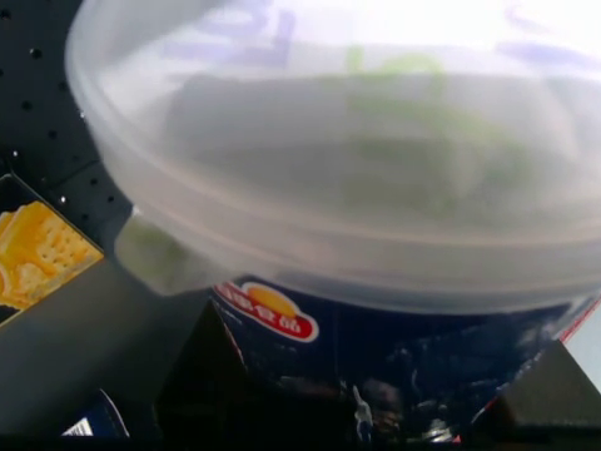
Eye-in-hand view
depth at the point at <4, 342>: 0.298 metres.
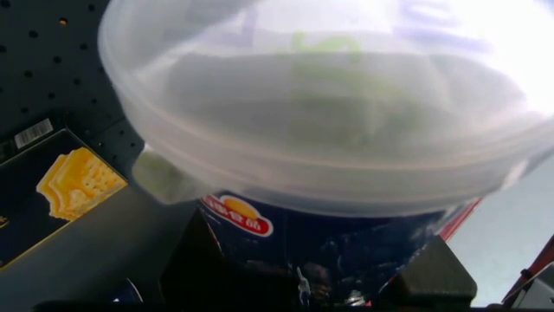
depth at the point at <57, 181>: 0.260 metres.
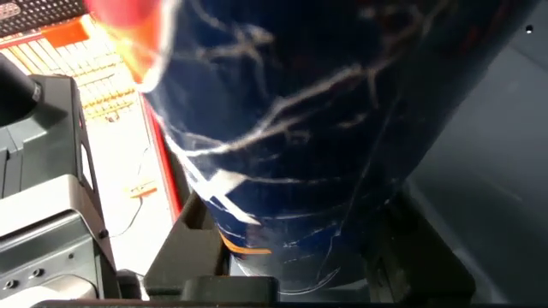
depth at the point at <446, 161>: 0.179 metres.
